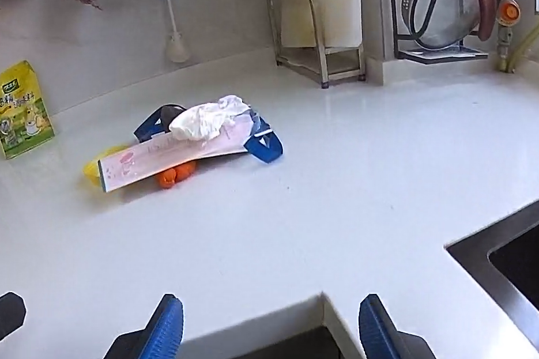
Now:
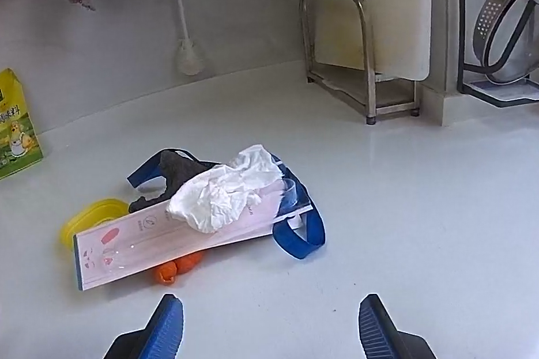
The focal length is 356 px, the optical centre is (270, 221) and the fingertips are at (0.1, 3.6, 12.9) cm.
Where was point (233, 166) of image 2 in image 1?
[215, 104]
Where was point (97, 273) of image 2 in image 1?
[116, 180]
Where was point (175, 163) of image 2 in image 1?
[172, 114]
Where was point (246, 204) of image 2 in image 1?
[224, 122]
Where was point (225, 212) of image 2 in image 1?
[210, 124]
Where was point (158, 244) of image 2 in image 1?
[162, 157]
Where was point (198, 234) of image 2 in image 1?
[192, 145]
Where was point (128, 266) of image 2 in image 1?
[140, 173]
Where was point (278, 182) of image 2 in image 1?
[247, 113]
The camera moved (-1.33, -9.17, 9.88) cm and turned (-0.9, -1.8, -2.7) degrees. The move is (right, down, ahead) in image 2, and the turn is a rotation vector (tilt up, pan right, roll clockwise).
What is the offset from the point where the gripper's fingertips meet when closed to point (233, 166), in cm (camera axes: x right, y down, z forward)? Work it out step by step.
Match in image 1: (215, 104)
Lens distortion: too large to triangulate
Estimated depth ≈ 25.9 cm
Right of the camera = (x − centre x) × depth / focal length = (233 − 270) × 25.9 / 356 = -2.7 cm
Down from the camera = (y − centre y) × depth / focal length = (166 − 221) × 25.9 / 356 = -4.0 cm
From the fingertips = (right, down, depth) − fingertips = (-2.7, -4.0, 25.9) − (0.1, 3.6, 12.9) = (-2.8, -7.6, 13.0) cm
If I closed now, would that point be between the fingertips? no
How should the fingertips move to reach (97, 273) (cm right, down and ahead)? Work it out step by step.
Match in image 1: (116, 180)
Lens distortion: too large to triangulate
Estimated depth ≈ 23.8 cm
Right of the camera ≈ -12.8 cm
Down from the camera ≈ 3.8 cm
From the fingertips = (right, down, depth) − fingertips = (-12.8, 3.8, 23.8) − (0.1, 3.6, 12.9) = (-12.9, 0.2, 10.9) cm
If I closed now, would that point be between the fingertips? no
